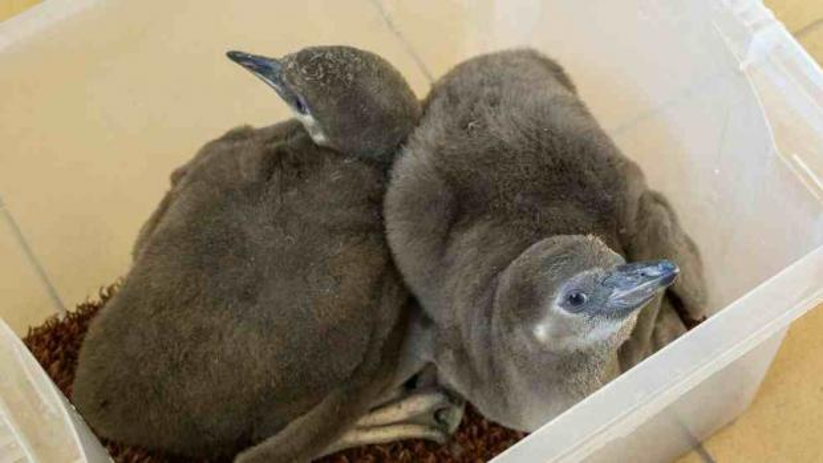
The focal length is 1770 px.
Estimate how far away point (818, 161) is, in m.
1.00
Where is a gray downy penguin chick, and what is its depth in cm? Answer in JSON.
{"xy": [531, 240], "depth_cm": 98.0}
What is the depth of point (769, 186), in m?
1.05
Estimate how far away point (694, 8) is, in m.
1.08
